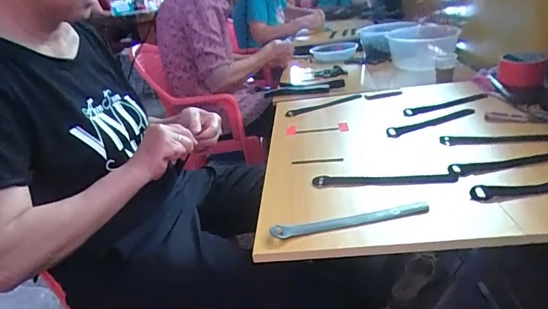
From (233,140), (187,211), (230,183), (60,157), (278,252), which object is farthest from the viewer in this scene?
(233,140)

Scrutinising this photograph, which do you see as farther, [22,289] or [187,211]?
[22,289]

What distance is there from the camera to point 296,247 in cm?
47.2

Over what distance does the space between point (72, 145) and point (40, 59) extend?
28.6 cm

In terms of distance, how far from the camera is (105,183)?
0.655 meters

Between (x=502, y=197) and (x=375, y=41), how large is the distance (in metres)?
2.197

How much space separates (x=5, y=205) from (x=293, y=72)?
5.070 feet

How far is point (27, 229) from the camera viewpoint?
57.4 cm

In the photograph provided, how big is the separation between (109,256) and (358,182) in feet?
1.410

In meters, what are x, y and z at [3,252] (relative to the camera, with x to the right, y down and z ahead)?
(-0.372, 0.135, 0.557)

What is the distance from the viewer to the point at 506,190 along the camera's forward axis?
55.8cm

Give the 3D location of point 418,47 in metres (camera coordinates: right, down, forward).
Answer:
(0.933, -0.691, 2.627)

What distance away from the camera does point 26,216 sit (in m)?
0.588

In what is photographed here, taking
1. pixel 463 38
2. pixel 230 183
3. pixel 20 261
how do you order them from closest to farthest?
pixel 20 261
pixel 230 183
pixel 463 38

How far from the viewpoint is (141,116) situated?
90.8cm

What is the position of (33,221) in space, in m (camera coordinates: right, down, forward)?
(-0.348, 0.097, 0.586)

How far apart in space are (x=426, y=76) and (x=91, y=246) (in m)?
1.509

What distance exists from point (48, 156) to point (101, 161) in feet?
0.293

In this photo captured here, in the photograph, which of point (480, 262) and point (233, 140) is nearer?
point (480, 262)

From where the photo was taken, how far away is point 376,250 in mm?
464

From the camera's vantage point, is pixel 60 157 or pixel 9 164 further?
pixel 60 157

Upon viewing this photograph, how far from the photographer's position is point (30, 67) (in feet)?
2.622

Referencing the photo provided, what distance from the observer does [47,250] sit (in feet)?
1.882
